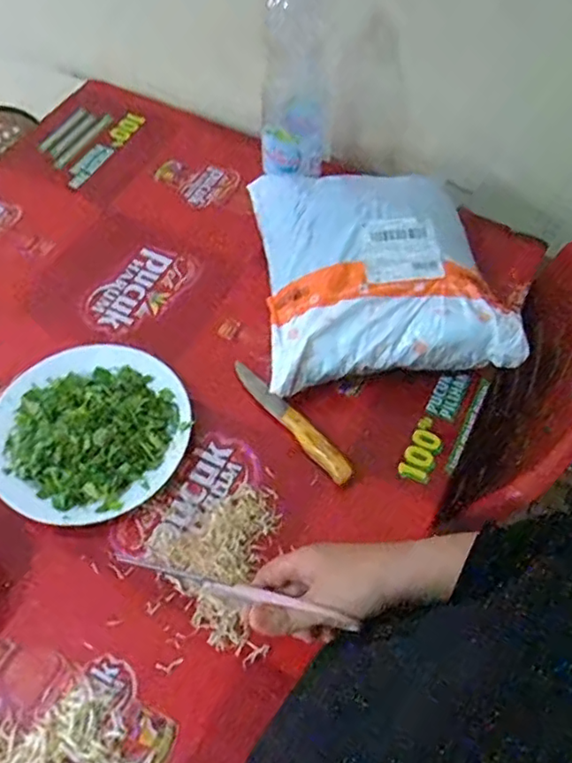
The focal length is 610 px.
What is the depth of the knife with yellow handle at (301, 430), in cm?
69.8
